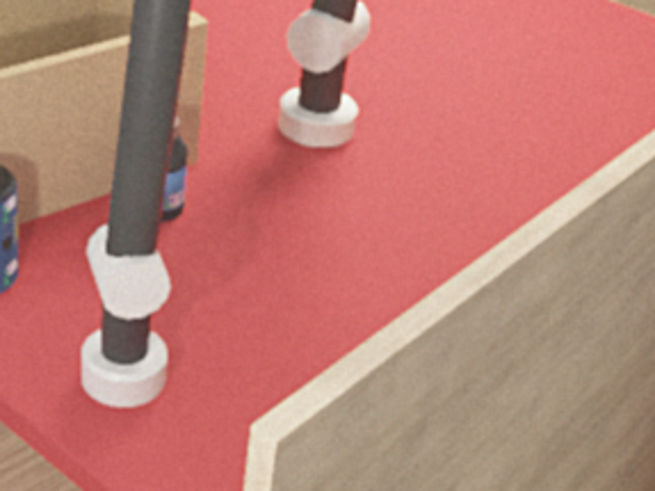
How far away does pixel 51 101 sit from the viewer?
1145 mm

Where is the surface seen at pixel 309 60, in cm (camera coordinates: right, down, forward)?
(-1.9, -20.0, 133.0)

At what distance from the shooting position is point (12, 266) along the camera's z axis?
110.0cm

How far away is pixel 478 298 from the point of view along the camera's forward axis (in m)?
0.93

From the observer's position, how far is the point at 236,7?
65.18 inches

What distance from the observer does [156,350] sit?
1023 millimetres

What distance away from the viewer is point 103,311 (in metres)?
0.98

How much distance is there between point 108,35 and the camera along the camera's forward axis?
1362 mm

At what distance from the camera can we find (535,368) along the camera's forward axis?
111.6 cm

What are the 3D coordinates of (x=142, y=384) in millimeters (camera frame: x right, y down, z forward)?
(-151, 114, 1002)

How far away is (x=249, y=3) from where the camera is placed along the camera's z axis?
65.83 inches
